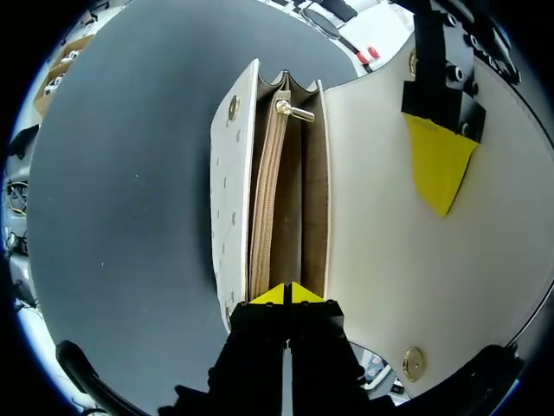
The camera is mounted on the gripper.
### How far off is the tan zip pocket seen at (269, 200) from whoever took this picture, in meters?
It's about 0.099 m away.

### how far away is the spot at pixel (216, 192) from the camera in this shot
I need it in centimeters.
Roughly 14.1 cm.

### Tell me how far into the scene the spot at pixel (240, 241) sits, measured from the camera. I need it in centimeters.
Somewhere near 9.7 cm.

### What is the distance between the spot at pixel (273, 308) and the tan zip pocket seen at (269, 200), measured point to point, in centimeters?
I get 5.6 cm.

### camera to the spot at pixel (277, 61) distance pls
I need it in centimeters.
The depth is 25.0 cm.

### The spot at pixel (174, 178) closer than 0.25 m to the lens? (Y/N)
Y

